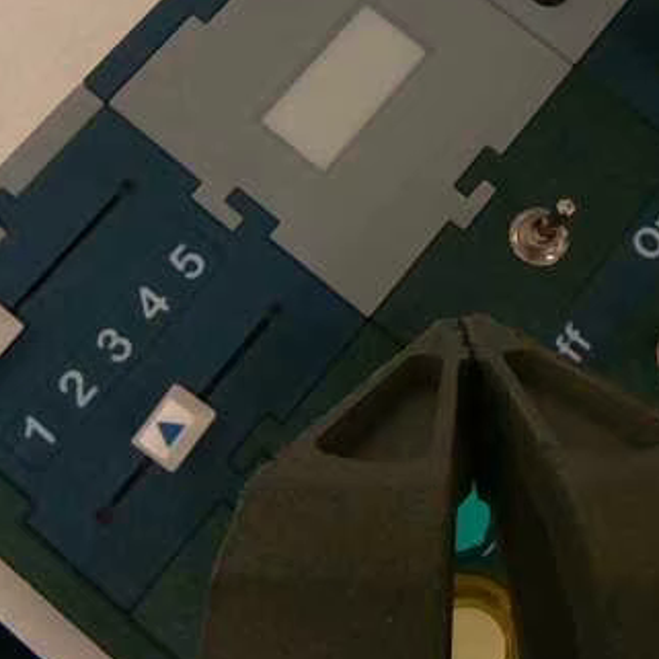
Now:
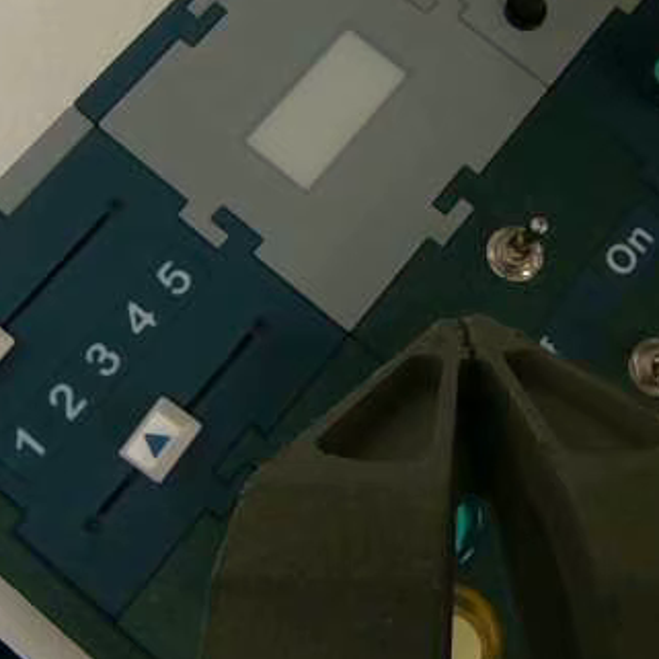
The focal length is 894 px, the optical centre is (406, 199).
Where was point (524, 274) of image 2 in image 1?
[548, 258]
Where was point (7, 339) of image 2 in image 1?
[15, 324]
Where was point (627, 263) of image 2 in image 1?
[655, 247]
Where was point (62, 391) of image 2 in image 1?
[72, 377]
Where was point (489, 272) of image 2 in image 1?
[512, 255]
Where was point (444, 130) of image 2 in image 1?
[465, 109]
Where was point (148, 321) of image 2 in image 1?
[161, 305]
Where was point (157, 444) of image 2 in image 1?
[170, 432]
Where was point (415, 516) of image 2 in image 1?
on the gripper
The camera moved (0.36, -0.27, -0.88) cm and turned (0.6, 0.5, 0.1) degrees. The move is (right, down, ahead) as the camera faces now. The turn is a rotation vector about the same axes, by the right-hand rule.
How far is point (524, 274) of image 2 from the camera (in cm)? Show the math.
Same point in image 1: (548, 258)
Lens distortion: small
Without the rotation = (548, 258) rotated by (-0.6, -0.5, -0.1) degrees = (540, 267)
Parallax in x = 540 - 524 = 16 px
Pixels from centre = 540 - 406 = 134 px
Depth = (focal length · move right - pixels from centre · move ahead) / parallax = (894 · 0.36 - 134 · (-0.88)) / 16 = (321.84 - (-117.92)) / 16 = 439.76 / 16 = 27.5 cm
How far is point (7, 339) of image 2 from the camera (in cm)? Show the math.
Same point in image 1: (15, 324)
Lens distortion: small
Without the rotation = (15, 324) rotated by (-0.6, -0.5, -0.1) degrees = (5, 335)
Parallax in y = 335 - 339 = -4 px, too small to triangulate
Depth ≈ 24.8 cm
